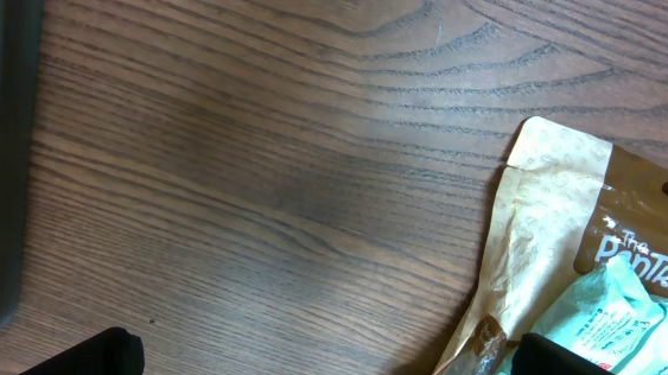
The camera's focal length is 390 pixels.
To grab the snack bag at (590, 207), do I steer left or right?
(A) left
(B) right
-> B
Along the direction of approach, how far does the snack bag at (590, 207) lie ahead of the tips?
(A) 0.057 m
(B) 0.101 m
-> B
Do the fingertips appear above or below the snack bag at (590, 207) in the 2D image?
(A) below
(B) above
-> A
